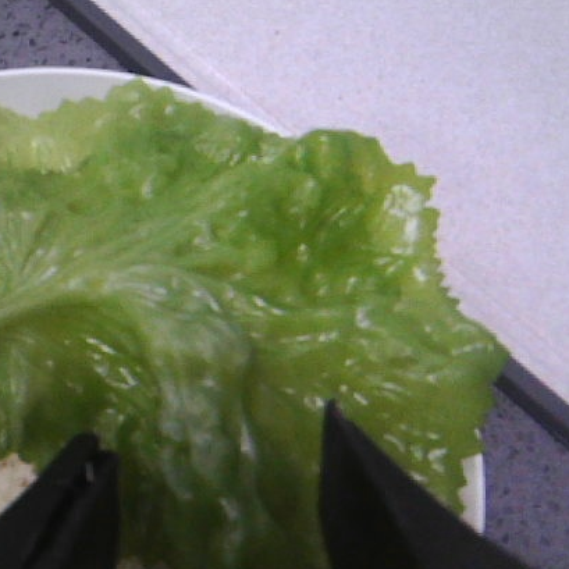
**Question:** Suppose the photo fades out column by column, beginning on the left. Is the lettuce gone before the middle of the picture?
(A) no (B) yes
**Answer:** B

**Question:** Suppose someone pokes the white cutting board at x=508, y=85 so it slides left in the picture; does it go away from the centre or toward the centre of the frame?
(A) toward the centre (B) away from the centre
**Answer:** A

